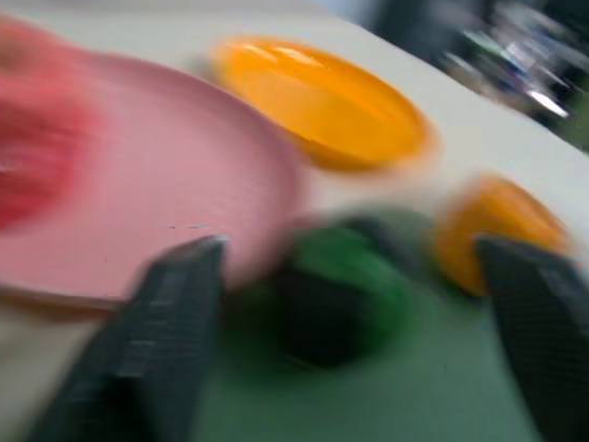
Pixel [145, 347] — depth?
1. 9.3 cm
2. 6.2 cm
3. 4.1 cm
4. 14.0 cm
2
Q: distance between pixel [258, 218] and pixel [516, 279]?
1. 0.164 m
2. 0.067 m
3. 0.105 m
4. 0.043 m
1
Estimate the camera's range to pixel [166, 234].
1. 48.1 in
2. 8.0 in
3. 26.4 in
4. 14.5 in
2
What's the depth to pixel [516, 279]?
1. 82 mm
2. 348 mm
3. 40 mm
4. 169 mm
1
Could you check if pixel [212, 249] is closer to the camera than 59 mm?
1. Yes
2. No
2
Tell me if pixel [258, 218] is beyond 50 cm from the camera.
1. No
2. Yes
1
